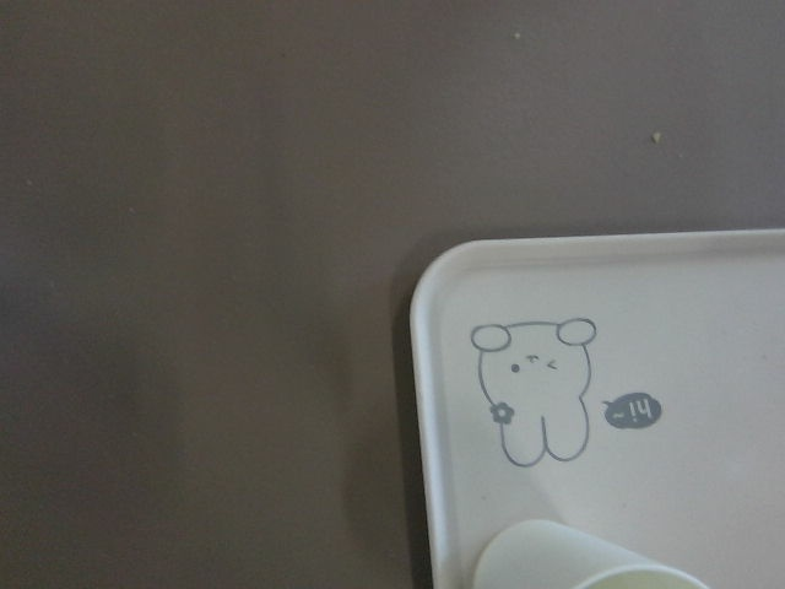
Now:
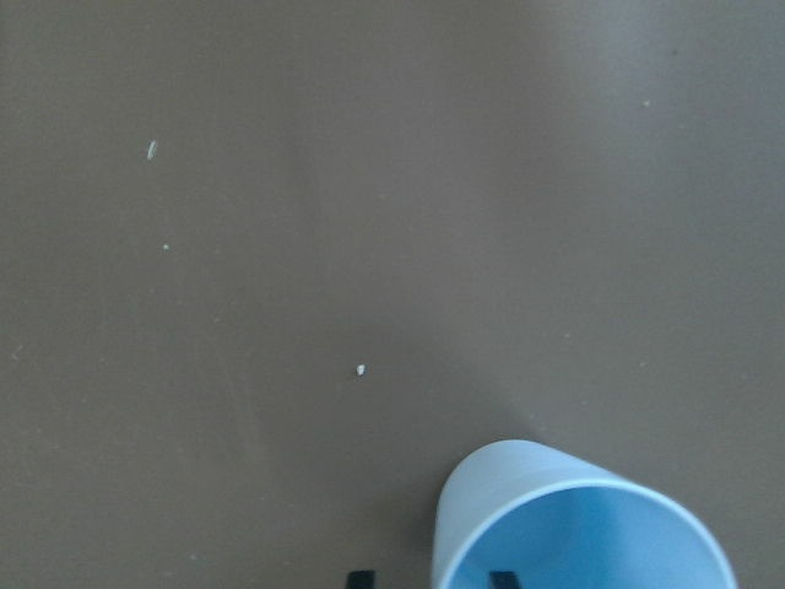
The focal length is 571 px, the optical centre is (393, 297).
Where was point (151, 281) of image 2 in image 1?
out of view
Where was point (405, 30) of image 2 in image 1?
out of view
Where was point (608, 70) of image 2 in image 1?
out of view
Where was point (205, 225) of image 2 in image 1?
out of view
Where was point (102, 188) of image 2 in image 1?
out of view
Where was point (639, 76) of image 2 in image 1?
out of view
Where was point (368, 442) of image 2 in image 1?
out of view
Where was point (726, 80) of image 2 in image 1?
out of view
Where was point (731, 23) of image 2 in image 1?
out of view
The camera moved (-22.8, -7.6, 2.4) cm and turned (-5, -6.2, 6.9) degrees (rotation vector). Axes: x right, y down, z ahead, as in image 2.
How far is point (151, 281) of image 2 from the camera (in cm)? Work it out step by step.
Same point in image 1: out of view, so can't triangulate
Estimated depth ≈ 21.4 cm
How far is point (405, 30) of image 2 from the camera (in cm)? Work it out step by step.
Same point in image 1: out of view, so can't triangulate
Estimated depth ≈ 21.8 cm
